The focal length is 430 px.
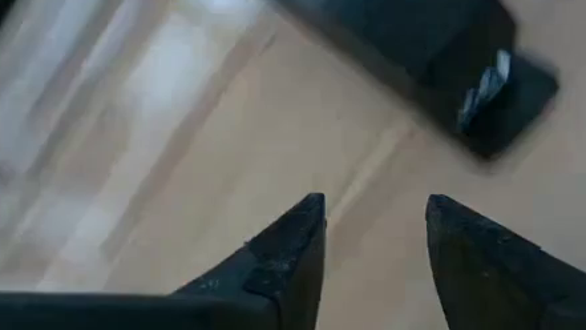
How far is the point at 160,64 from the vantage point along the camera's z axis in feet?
0.824

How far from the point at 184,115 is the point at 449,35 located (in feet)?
0.539

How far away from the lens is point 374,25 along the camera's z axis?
0.105 metres

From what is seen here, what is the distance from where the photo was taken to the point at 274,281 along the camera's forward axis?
2.55 inches

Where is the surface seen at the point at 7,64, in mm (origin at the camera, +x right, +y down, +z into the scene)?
(-247, -87, 383)

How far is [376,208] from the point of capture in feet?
0.500

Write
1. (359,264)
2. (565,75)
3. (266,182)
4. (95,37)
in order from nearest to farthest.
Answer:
1. (565,75)
2. (359,264)
3. (266,182)
4. (95,37)

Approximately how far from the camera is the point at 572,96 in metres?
0.122

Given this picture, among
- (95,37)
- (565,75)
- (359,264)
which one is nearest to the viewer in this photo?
(565,75)

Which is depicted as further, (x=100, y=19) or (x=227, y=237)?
(x=100, y=19)

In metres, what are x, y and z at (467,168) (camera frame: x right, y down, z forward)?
(0.057, 0.001, 0.136)

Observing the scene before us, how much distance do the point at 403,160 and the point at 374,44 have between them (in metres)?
0.057

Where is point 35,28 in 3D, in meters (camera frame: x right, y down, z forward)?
(-0.216, -0.115, 0.368)

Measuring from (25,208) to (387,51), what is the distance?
282 millimetres

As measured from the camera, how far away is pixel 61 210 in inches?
10.66

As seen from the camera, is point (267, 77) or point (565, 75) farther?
point (267, 77)

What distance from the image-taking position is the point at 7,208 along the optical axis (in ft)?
1.016

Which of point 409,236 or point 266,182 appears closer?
point 409,236

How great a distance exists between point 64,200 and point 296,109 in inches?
6.77

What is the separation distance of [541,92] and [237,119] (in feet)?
0.428

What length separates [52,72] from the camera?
33.1 cm

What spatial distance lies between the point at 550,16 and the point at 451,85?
0.211 ft

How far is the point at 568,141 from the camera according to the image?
0.120 m
